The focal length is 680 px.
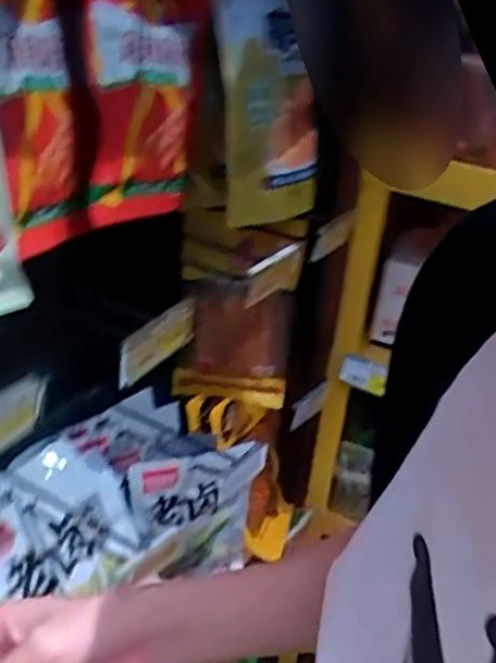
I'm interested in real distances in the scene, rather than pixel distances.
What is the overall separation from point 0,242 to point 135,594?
0.878 feet

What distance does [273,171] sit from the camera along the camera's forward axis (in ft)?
2.47

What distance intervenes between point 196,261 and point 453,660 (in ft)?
2.03

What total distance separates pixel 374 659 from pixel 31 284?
0.37 metres

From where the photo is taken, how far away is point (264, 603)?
0.44 m

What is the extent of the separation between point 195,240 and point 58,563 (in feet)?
1.30

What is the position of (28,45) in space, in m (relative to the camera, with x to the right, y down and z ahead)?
(-0.167, -0.219, 0.532)

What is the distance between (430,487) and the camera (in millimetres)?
291

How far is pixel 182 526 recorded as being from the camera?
86.1 cm

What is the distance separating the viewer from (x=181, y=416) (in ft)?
3.06

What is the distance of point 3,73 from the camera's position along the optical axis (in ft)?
1.66

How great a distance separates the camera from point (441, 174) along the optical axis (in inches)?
32.42

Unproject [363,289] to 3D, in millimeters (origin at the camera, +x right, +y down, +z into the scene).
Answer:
(158, -58, 930)

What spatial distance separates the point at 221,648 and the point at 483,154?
650 mm

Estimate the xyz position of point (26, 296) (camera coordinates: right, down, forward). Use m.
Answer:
(-0.171, -0.027, 0.532)

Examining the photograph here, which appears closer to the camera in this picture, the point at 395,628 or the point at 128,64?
the point at 395,628

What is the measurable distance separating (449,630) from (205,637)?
196 mm

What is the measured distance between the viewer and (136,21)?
2.008 feet

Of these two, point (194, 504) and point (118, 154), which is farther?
point (194, 504)

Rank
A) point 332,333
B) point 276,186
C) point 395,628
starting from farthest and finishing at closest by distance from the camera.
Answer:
point 332,333 → point 276,186 → point 395,628

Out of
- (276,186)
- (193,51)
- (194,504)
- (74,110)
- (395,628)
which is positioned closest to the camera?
(395,628)

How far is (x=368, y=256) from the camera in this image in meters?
0.90

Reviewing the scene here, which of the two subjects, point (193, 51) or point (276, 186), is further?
point (276, 186)
